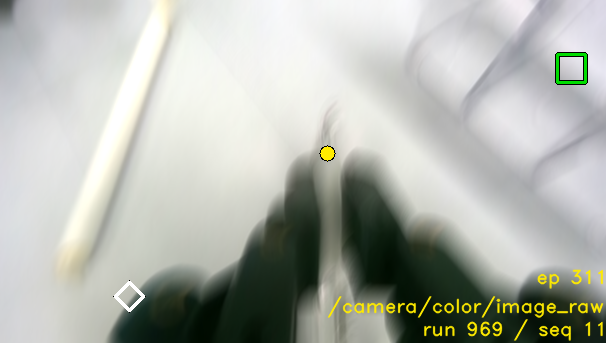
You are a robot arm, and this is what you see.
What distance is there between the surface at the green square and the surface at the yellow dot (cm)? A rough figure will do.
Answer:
Approximately 14 centimetres.
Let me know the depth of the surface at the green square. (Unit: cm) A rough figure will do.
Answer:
Approximately 15 centimetres.
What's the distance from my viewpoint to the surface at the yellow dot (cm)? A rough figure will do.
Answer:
Approximately 10 centimetres.
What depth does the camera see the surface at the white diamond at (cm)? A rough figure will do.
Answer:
Approximately 13 centimetres.
